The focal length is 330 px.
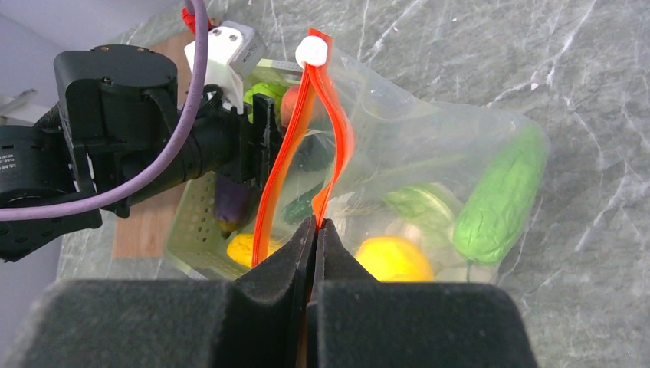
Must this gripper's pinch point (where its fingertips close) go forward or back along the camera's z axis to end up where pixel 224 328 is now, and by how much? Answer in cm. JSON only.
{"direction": "back", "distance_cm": 11.6}

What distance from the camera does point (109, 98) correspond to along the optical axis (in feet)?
0.674

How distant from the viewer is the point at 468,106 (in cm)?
38.6

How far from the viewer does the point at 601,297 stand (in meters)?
0.300

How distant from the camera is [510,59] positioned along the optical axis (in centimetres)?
38.1

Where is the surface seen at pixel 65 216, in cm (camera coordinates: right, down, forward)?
(-17.9, 2.3, 22.2)

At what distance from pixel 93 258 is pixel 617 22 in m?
0.890

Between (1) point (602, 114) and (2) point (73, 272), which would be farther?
(2) point (73, 272)

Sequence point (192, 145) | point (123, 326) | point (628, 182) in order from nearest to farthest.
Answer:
point (123, 326), point (192, 145), point (628, 182)

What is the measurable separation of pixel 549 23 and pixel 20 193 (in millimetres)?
502

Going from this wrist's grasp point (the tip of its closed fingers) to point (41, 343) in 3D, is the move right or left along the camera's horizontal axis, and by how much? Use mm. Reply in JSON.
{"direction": "left", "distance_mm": 20}

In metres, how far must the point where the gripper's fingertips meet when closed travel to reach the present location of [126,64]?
0.173

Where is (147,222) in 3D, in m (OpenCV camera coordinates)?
(-0.326, 0.071, 0.587)

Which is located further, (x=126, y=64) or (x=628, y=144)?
(x=628, y=144)

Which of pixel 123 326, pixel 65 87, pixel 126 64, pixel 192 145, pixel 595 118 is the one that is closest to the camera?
pixel 123 326

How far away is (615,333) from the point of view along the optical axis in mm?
291

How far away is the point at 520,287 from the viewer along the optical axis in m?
0.330

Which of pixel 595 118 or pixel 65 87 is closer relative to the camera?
pixel 65 87

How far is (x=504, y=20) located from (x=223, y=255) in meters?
0.484

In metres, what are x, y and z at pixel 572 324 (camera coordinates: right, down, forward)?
(0.225, 0.132, 0.305)

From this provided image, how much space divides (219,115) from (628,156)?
388 mm

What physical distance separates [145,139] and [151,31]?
64.8 centimetres

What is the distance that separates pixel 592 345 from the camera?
29.6 centimetres

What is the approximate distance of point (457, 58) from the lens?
1.342 ft

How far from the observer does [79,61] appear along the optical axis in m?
0.200

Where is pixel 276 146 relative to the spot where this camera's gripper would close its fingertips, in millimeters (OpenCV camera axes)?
(-52, -57, 201)

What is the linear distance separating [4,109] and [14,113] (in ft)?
0.035
